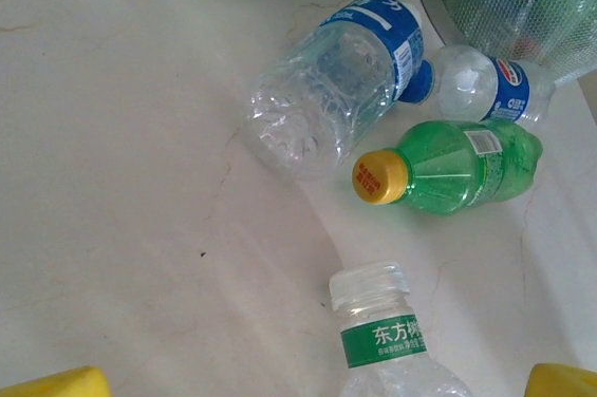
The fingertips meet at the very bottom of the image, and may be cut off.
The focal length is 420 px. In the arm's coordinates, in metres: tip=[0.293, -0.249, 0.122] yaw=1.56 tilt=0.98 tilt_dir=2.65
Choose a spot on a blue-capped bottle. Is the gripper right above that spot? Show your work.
Blue-capped bottle: pixel (324, 93)
Where the gripper would land: (176, 394)
Offset right in the picture ~ 0.037 m
Offset up in the picture ~ 0.129 m
Picture right, in the arm's axes = (cos(yaw), sin(yaw)) = (cos(1.56), sin(1.56)) = (0.011, 1.000)
Picture up, in the arm's axes = (-sin(yaw), cos(yaw)) = (-1.000, 0.011)
Move = offset right * picture right + offset up * picture up = 0.037 * (0.011, 1.000) + 0.129 * (-1.000, 0.011) = (-0.129, 0.038) m
Goal = tip + move = (0.293, -0.249) + (-0.129, 0.038) = (0.164, -0.211) m
Distance to move = sqrt((-0.129)**2 + 0.038**2) = 0.134 m
Lined up (within 0.02 m)? 0.134 >= 0.02, so no
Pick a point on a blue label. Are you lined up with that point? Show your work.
Blue label: pixel (380, 14)
Where the gripper would land: (176, 394)
Offset right in the picture ~ 0.073 m
Offset up in the picture ~ 0.198 m
Picture right, in the arm's axes = (cos(yaw), sin(yaw)) = (cos(1.56), sin(1.56)) = (0.011, 1.000)
Picture up, in the arm's axes = (-sin(yaw), cos(yaw)) = (-1.000, 0.011)
Move = offset right * picture right + offset up * picture up = 0.073 * (0.011, 1.000) + 0.198 * (-1.000, 0.011) = (-0.197, 0.075) m
Goal = tip + move = (0.293, -0.249) + (-0.197, 0.075) = (0.096, -0.174) m
Distance to move = sqrt((-0.197)**2 + 0.075**2) = 0.211 m
Lined up (within 0.02 m)? 0.211 >= 0.02, so no
